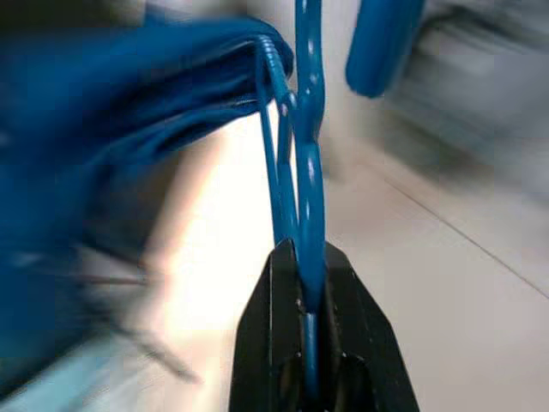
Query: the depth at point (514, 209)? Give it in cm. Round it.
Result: 92 cm.
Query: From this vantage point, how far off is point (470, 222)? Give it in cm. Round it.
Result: 95 cm.
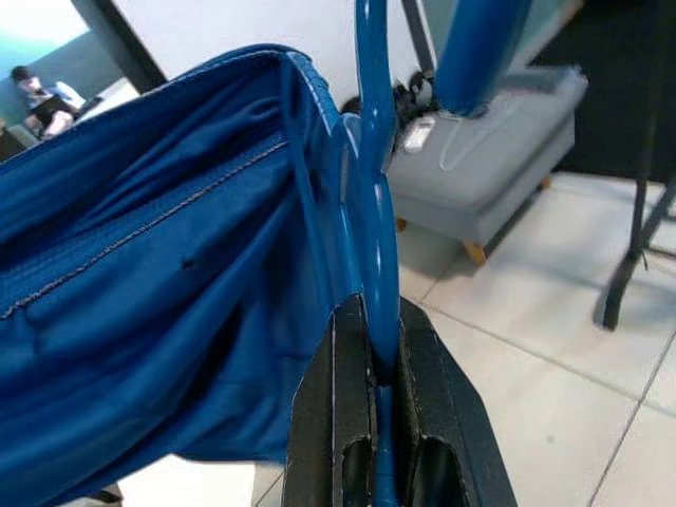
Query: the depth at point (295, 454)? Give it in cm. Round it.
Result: 7 cm.
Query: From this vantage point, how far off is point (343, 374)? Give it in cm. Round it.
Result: 7 cm.
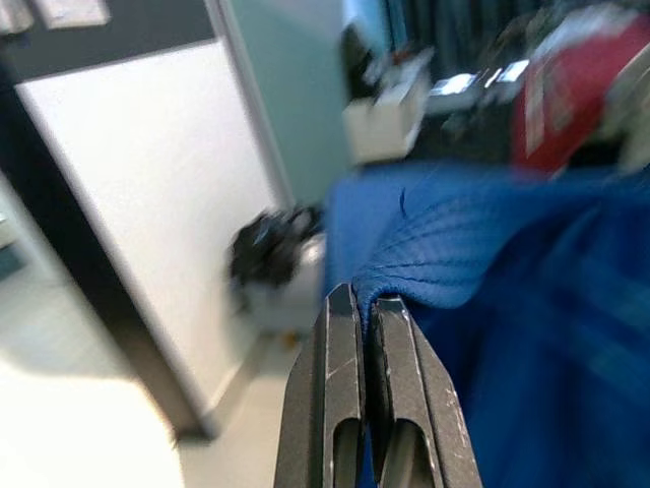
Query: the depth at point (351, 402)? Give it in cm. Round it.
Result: 7 cm.
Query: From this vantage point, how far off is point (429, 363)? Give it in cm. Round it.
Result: 8 cm.
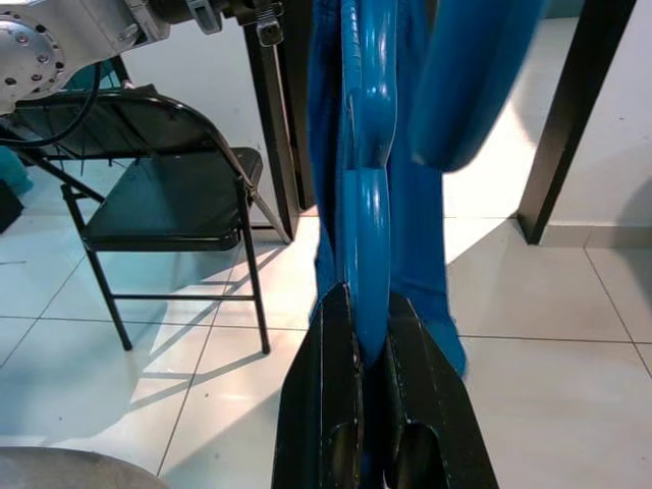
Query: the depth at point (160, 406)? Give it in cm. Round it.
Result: 98 cm.
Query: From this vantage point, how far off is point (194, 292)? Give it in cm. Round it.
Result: 123 cm.
